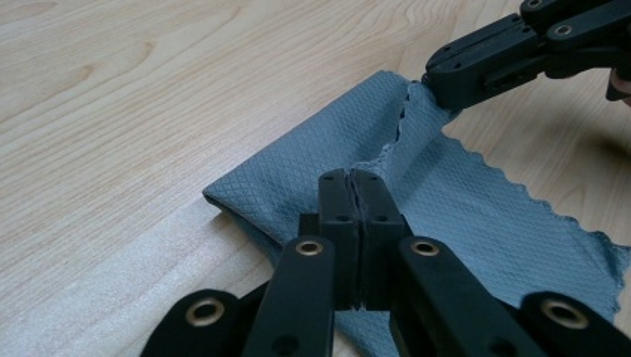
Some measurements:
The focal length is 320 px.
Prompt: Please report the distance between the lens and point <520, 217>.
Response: From where the picture was taken, point <520, 217> is about 6.2 in away.

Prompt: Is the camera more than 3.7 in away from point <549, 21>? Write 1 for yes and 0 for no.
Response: 1

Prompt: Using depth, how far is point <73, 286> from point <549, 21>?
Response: Point <73, 286> and point <549, 21> are 7.9 in apart.

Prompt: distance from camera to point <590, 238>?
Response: Along the camera's viewing axis, point <590, 238> is 6.1 in out.

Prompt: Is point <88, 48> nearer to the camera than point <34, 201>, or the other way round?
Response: Looking at point <34, 201> and point <88, 48>, the camera sits closer to point <34, 201>.

